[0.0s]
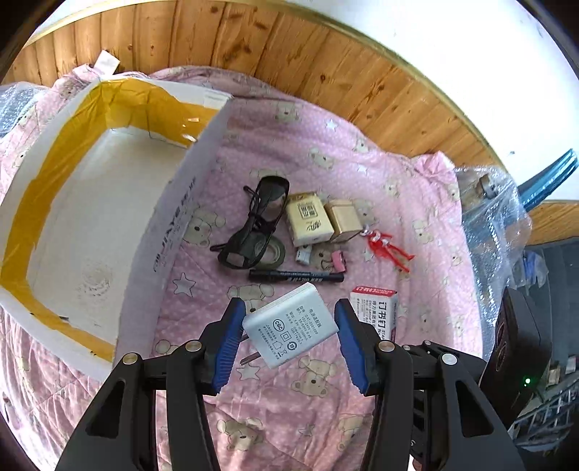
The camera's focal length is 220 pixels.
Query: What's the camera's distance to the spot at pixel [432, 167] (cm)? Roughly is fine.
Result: Maybe 47 centimetres.
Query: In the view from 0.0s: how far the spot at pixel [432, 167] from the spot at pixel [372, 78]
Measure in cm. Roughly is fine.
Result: Estimated: 28 centimetres.
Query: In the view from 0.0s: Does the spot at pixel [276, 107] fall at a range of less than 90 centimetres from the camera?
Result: Yes.
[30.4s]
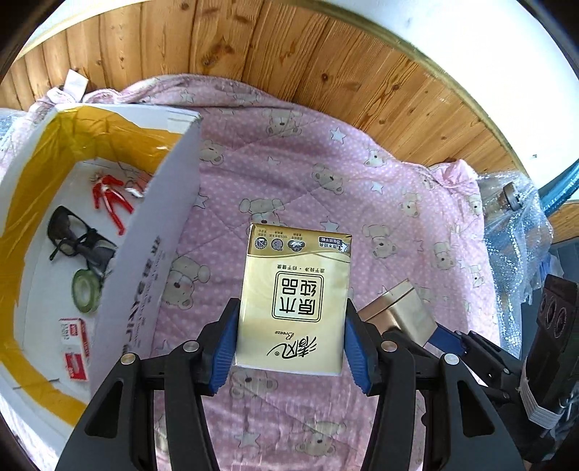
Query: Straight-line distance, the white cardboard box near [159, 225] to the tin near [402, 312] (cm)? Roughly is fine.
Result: 19 centimetres or so.
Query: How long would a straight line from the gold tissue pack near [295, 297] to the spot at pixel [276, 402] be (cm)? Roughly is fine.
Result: Around 18 centimetres.
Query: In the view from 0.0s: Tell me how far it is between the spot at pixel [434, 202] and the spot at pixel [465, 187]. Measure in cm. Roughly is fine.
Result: Somewhere around 13 centimetres.
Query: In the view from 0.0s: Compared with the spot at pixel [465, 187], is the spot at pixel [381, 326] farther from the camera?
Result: No.
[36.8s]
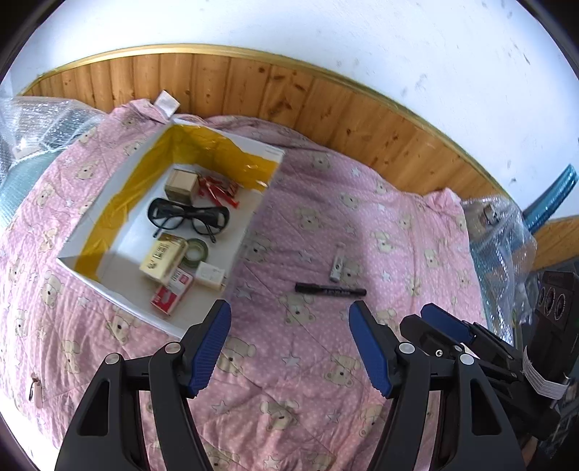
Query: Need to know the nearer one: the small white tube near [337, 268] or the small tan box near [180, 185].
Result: Looks like the small tan box.
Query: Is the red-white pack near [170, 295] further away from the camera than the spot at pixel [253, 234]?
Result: No.
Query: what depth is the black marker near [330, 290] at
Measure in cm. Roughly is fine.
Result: Looks like 37 centimetres.
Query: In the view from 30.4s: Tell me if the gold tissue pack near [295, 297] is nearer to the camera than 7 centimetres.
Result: No.
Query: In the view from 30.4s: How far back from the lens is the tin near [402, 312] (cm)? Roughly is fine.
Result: That's 14 centimetres.
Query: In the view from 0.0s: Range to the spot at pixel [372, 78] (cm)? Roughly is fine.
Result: 32 centimetres or so.
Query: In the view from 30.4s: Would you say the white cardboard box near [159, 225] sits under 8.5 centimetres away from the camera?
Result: No.
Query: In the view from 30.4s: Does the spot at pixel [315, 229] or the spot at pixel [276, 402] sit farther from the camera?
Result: The spot at pixel [315, 229] is more distant.
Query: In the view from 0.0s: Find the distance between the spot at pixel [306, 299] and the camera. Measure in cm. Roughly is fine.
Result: The depth is 11 centimetres.
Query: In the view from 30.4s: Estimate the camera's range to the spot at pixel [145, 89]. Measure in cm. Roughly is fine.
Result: I'd estimate 24 centimetres.
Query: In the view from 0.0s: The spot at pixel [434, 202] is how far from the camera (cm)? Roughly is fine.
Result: The camera is 49 centimetres from the spot at pixel [434, 202].
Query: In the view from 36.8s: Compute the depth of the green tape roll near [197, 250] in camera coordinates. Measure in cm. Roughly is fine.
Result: That's 34 centimetres.
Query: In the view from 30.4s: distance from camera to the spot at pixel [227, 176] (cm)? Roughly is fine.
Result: Depth: 28 centimetres.
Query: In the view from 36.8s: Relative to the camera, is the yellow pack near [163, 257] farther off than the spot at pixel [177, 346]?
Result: Yes.
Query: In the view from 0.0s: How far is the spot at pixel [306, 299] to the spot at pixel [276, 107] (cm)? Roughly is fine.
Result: That's roughly 38 centimetres.
